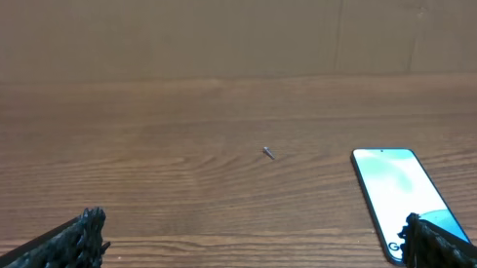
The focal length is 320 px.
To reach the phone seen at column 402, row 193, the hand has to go right.
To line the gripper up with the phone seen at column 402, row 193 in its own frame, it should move 15.1 centimetres right and 14.0 centimetres down.
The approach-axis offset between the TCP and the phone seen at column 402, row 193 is 19.0 centimetres.
